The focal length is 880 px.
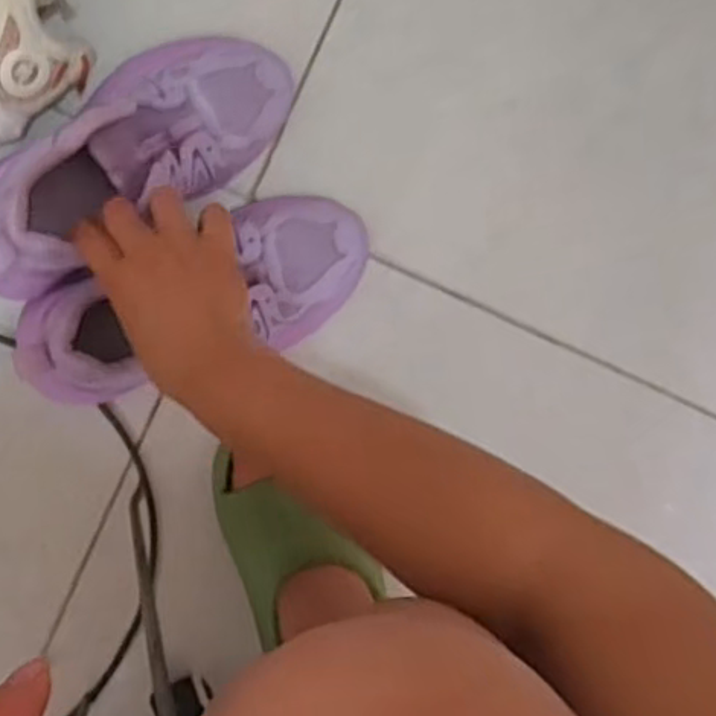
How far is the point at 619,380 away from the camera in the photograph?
0.72 meters

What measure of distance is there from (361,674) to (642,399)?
1.751 feet

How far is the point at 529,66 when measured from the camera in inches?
26.75

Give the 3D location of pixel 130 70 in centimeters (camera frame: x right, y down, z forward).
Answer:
(-15.4, -19.5, 56.6)

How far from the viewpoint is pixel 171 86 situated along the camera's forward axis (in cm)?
54.8

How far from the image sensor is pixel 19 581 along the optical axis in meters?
0.62

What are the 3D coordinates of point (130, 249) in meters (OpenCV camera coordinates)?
(-0.133, -0.063, 0.492)

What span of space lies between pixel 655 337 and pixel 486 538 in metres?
0.42

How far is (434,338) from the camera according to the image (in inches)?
26.75

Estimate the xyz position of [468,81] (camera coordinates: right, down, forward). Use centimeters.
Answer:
(7.6, -20.7, 67.0)

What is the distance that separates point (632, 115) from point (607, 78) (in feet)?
0.11

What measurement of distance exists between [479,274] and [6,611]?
17.09 inches

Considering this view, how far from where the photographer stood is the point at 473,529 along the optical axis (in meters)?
0.38

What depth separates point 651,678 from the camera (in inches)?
12.47

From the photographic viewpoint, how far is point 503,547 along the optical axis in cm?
36.8

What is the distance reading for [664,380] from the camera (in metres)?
0.75

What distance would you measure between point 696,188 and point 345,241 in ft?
0.96

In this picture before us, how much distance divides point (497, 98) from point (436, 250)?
0.12m
